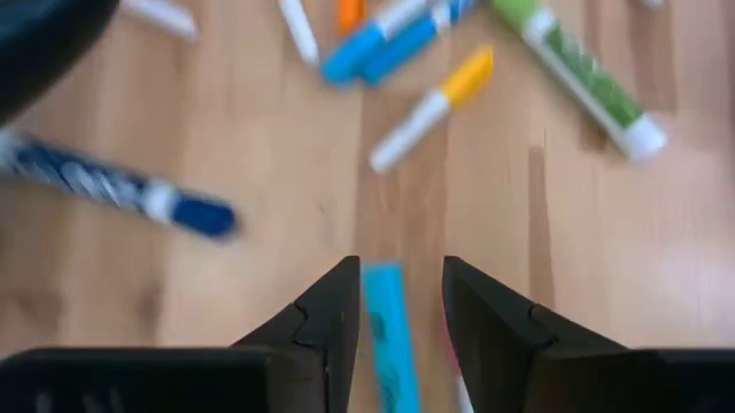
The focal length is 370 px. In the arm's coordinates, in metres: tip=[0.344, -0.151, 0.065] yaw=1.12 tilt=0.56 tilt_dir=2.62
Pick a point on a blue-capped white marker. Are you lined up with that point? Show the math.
Blue-capped white marker: pixel (340, 67)
Going straight down, the gripper lands at: (389, 279)
Gap right in the image ≈ -0.023 m
Gap up in the image ≈ 0.107 m
Image right, in the arm's axes = (cos(yaw), sin(yaw)) = (cos(1.12), sin(1.12)) = (0.436, 0.900)
Image up, in the arm's axes = (-sin(yaw), cos(yaw)) = (-0.900, 0.436)
Move = gap right × image right + gap up × image up = -0.023 × (0.436, 0.900) + 0.107 × (-0.900, 0.436) = (-0.106, 0.026) m
Goal = tip + move = (0.344, -0.151) + (-0.106, 0.026) = (0.238, -0.125) m
Length of the move = √((-0.106)² + 0.026²) = 0.109 m
Lined up (within 0.02 m)? 0.109 ≥ 0.02, so no
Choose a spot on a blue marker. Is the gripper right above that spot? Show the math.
Blue marker: pixel (35, 161)
Going straight down, the gripper lands at: (389, 279)
Gap right in the image ≈ -0.159 m
Gap up in the image ≈ 0.052 m
Image right, in the arm's axes = (cos(yaw), sin(yaw)) = (cos(1.12), sin(1.12)) = (0.436, 0.900)
Image up, in the arm's axes = (-sin(yaw), cos(yaw)) = (-0.900, 0.436)
Move = gap right × image right + gap up × image up = -0.159 × (0.436, 0.900) + 0.052 × (-0.900, 0.436) = (-0.116, -0.120) m
Goal = tip + move = (0.344, -0.151) + (-0.116, -0.120) = (0.228, -0.271) m
Length of the move = √((-0.116)² + (-0.120)²) = 0.167 m
Lined up (within 0.02 m)? 0.167 ≥ 0.02, so no
